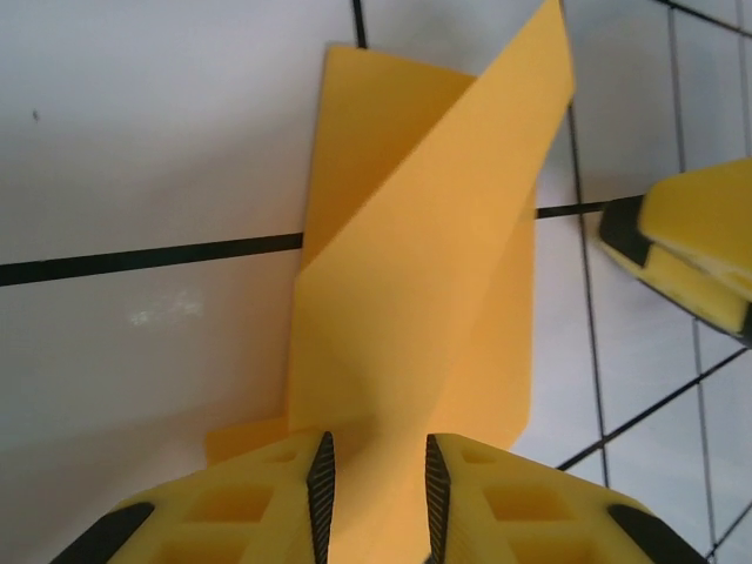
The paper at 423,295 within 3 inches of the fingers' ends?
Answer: yes
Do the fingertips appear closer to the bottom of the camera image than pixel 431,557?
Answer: no
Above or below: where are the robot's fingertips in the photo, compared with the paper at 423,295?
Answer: below
